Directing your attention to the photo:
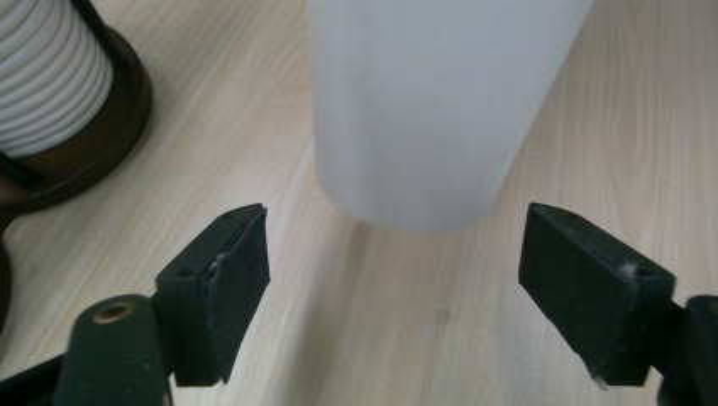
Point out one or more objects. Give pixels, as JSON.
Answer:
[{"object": "cup", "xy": [436, 110]}]

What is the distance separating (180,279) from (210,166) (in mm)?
115

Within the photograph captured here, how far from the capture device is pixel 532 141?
18.9cm

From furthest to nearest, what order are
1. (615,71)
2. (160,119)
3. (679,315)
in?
(615,71) → (160,119) → (679,315)

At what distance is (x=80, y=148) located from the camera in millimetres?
153

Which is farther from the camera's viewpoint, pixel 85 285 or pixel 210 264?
pixel 85 285

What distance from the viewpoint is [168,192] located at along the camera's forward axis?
0.526ft

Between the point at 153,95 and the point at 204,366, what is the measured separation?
6.18 inches

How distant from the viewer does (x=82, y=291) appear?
5.55 inches

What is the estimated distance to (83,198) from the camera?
156 mm

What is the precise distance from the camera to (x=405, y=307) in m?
0.150

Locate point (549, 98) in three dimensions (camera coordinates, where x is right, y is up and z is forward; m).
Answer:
(0.105, 0.058, 0.202)

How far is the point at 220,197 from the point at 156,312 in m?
0.104

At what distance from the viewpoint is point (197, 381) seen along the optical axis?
2.71 inches

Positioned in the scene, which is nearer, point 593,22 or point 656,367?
point 656,367

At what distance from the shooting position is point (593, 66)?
0.216m

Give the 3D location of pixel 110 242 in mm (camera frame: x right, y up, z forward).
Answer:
(-102, -16, 149)

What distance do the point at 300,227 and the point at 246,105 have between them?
0.232 ft
